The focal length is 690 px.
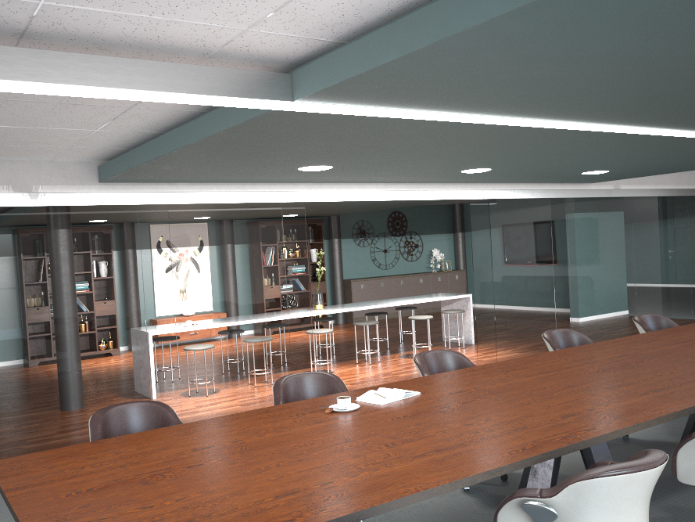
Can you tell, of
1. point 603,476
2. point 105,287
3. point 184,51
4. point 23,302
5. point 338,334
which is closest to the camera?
point 603,476

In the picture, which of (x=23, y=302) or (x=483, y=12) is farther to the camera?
(x=23, y=302)

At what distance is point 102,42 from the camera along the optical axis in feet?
7.62

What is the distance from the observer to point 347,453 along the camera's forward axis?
2527mm

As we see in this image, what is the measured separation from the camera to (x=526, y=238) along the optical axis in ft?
25.6

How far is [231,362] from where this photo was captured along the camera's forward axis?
577 cm

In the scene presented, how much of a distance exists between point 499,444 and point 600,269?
6.55 metres

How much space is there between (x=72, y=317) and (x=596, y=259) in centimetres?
613

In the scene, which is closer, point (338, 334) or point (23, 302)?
point (23, 302)

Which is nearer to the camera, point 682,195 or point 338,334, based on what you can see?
point 682,195

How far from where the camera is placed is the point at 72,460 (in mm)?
2619

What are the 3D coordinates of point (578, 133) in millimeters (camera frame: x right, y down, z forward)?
(1333, -734, 4039)

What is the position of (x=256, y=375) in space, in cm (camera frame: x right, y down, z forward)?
(-78, 98, 590)

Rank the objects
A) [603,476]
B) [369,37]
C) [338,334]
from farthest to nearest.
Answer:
[338,334]
[369,37]
[603,476]

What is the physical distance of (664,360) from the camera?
13.1 feet

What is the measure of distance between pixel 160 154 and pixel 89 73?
1704mm

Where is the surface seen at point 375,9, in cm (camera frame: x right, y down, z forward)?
(9, -78, 218)

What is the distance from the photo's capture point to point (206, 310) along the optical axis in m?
5.65

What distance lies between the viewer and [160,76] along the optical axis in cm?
239

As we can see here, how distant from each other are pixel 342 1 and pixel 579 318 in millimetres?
6980

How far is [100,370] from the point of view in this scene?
5165 mm

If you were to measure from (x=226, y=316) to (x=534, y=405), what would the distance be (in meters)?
3.24

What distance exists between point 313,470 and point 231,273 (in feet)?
11.8
